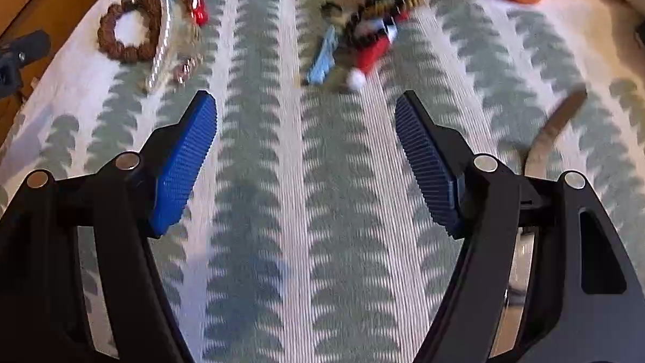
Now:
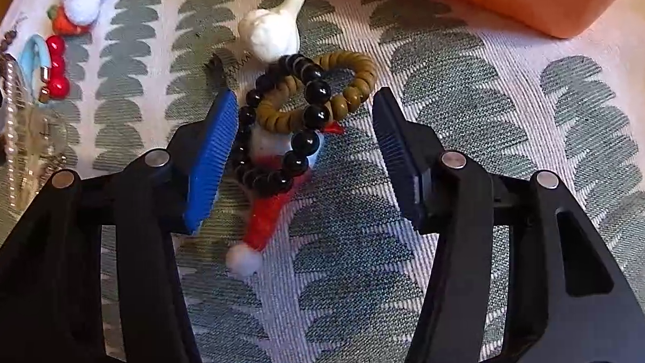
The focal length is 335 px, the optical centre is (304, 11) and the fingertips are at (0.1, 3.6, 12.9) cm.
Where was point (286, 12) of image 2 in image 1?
out of view
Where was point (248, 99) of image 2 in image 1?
[351, 18]
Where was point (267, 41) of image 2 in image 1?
out of view
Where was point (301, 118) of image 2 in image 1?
[388, 9]
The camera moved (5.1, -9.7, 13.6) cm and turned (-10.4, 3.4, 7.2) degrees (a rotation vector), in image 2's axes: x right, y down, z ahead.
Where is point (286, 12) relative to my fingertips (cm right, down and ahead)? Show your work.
Same point in image 1: out of view, so can't triangulate
Depth ≈ 16.3 cm
Right of the camera = (x - centre x) * depth / focal length = (286 - 304) * 16.3 / 335 = -0.9 cm
Down from the camera = (y - centre y) * depth / focal length = (12 - 11) * 16.3 / 335 = 0.0 cm
Offset = (right, down, depth) - fingertips = (-0.9, 0.0, 16.3) - (0.1, 3.6, 12.9) = (-1.0, -3.6, 3.4) cm
Between the fingers? no
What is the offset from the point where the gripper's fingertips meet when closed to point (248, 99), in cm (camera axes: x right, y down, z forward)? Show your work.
Same point in image 1: (351, 18)
Lens distortion: small
With the camera's turn undone = (351, 18) rotated by (10.4, -3.4, -7.2) degrees = (328, -48)
Shift in y = -48 - 99 = -147 px
Pixels from centre = -48 - 11 = -59 px
Depth = (focal length * move down - pixels from centre * move ahead) / shift = (335 * (-9.7) - (-59) * 13.6) / (-147) = (-3249.5 - (-802.4)) / (-147) = -2447.1 / (-147) = 16.6 cm
Right of the camera ≈ -2.9 cm
Down from the camera ≈ 4.5 cm
Offset = (right, down, depth) - fingertips = (-2.9, 4.5, 16.6) - (0.1, 3.6, 12.9) = (-3.0, 0.9, 3.7) cm
Between the fingers? no
